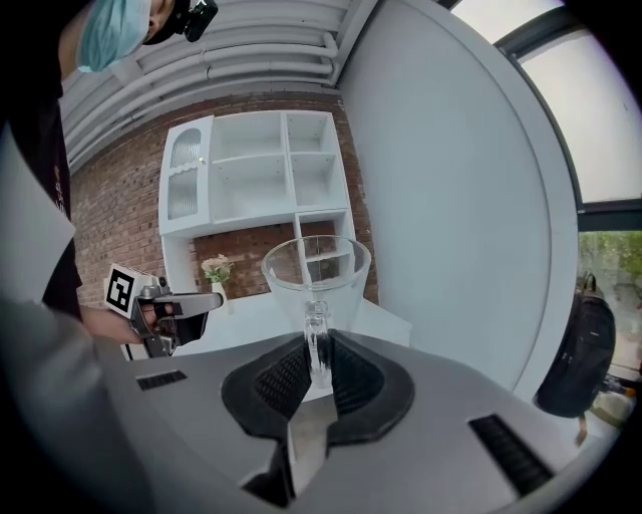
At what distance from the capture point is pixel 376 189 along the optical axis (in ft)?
3.316

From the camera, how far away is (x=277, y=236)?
3.285 ft

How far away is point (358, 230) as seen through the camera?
1.162 meters

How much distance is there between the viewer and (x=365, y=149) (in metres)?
1.010

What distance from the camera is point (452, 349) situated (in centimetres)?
55.9

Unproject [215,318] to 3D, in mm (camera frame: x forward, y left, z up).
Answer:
(778, 666, -387)

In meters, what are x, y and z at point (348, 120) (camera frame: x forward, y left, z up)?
(1.118, -0.233, 1.249)

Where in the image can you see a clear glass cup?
[316, 266]

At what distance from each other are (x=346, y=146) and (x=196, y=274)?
154.0 cm

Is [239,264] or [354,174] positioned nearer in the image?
[239,264]

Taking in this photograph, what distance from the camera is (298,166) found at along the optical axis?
33.11 inches

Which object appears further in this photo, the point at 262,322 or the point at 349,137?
the point at 349,137

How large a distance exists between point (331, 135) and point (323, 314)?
3.409 feet

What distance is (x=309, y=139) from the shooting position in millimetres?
971

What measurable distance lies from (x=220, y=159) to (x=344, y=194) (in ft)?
2.583

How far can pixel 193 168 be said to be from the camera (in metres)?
0.559

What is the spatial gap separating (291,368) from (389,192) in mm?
1048

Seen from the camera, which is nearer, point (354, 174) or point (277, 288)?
point (277, 288)
